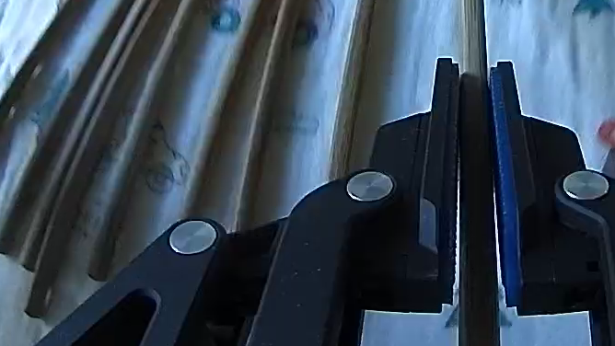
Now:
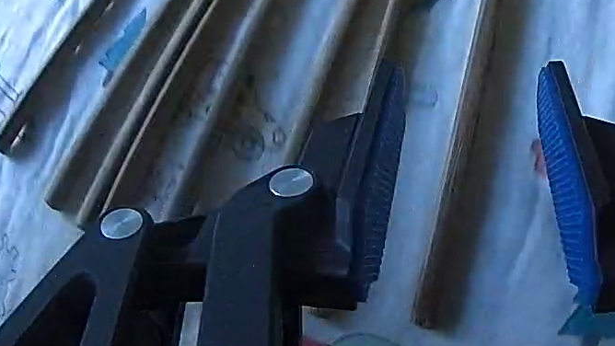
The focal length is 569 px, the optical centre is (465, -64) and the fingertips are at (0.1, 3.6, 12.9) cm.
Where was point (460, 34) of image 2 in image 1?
[336, 66]
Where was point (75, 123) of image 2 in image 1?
[13, 177]
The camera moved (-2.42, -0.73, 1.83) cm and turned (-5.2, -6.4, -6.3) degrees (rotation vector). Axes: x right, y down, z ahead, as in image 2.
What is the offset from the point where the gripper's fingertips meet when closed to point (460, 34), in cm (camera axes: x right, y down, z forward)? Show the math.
Same point in image 1: (336, 66)
Lens distortion: too large to triangulate
Depth ≈ 17.2 cm
Right of the camera = (x - centre x) · depth / focal length = (460 - 465) · 17.2 / 569 = -0.2 cm
Down from the camera = (y - centre y) · depth / focal length = (34 - (-64)) · 17.2 / 569 = 3.0 cm
Offset = (right, down, depth) - fingertips = (-0.2, 3.0, 17.2) - (0.1, 3.6, 12.9) = (-0.3, -0.6, 4.3) cm
Would closing now pinch that exact spot? no
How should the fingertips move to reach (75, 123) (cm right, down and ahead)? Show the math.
Same point in image 1: (13, 177)
Lens distortion: too large to triangulate
Depth ≈ 15.6 cm
Right of the camera ≈ -13.6 cm
Down from the camera ≈ 6.5 cm
Offset = (right, down, depth) - fingertips = (-13.6, 6.5, 15.6) - (0.1, 3.6, 12.9) = (-13.7, 2.9, 2.7) cm
Would closing now pinch that exact spot? no
